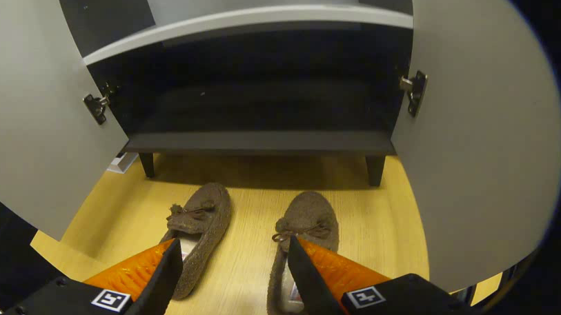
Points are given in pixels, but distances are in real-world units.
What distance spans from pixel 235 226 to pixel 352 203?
0.673 ft

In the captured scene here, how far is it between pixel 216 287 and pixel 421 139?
13.49 inches

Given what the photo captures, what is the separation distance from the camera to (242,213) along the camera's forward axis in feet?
1.203

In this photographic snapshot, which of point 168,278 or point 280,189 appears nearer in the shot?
point 168,278

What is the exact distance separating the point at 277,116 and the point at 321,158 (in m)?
0.149

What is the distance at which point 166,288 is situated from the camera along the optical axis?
92 mm

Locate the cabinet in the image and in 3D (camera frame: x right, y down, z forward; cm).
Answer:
[260,139], at (-2.9, -3.0, 32.8)

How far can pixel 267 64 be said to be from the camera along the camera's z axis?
1.539ft

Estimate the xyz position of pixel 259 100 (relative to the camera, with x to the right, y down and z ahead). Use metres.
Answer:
(-0.039, -0.127, 0.418)

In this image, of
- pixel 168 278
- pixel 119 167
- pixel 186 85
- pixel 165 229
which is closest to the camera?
pixel 168 278

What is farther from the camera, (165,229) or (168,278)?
(165,229)

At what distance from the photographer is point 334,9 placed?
0.166 meters

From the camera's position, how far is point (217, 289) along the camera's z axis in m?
0.259

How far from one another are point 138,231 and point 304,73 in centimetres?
51.5

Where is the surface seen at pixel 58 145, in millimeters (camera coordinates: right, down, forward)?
(-297, -16, 186)

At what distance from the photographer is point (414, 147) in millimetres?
227

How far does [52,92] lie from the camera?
16.6 centimetres

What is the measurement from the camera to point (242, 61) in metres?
0.463
